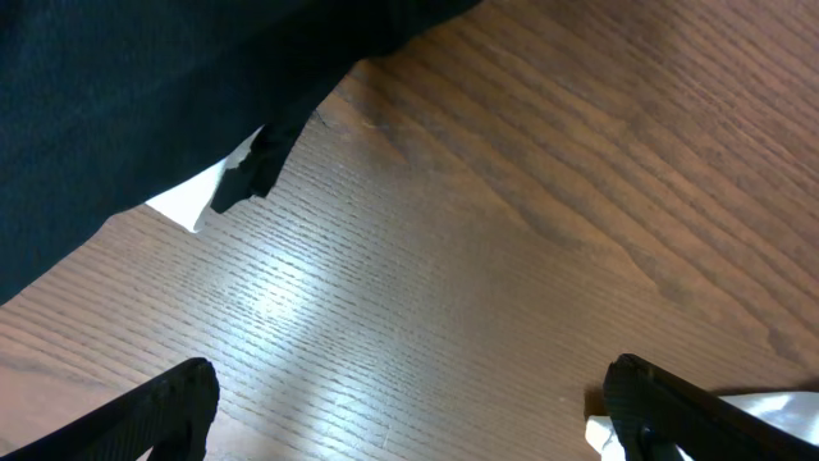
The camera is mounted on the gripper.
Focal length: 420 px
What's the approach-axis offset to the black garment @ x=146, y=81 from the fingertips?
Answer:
Approximately 3.7 centimetres.
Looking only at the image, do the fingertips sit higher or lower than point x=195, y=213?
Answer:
Lower.
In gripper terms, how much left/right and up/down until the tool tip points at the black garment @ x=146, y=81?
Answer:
Left: 6.5 centimetres, then up: 6.1 centimetres.
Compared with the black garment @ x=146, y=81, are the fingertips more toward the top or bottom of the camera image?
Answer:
Bottom.
